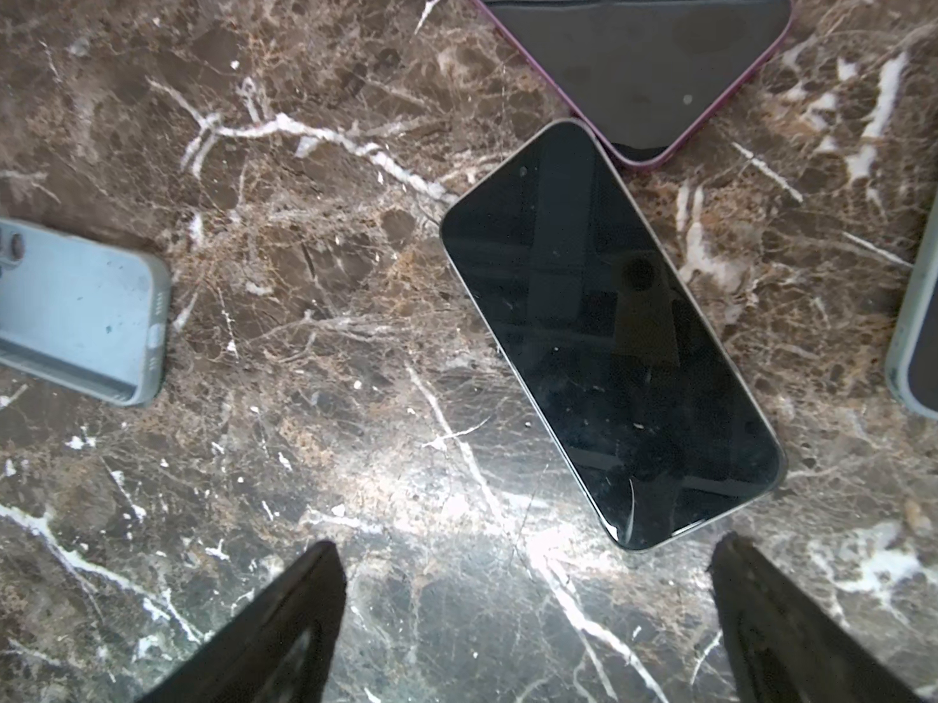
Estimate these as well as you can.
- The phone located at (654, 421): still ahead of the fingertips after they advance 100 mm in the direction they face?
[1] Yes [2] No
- 2
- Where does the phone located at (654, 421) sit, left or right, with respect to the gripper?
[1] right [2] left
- 1
